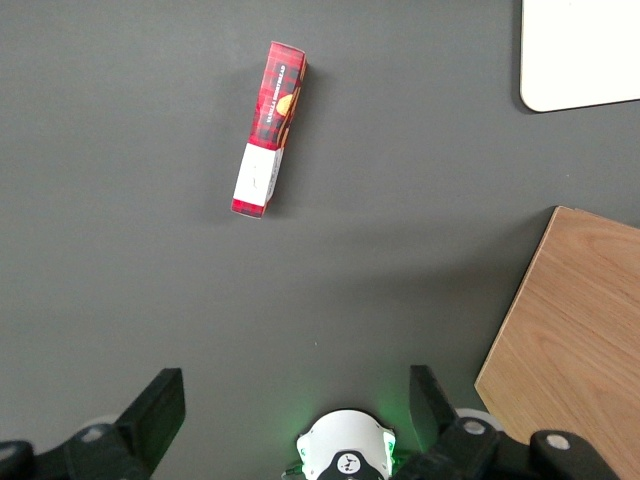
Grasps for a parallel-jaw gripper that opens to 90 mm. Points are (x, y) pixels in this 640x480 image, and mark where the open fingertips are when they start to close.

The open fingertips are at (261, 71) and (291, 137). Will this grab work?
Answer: No

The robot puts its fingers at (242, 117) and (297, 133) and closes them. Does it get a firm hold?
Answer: Yes

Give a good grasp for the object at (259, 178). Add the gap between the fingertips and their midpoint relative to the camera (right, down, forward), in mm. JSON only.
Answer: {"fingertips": [[246, 127], [289, 141]], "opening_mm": 58, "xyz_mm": [-71, -144, 504]}

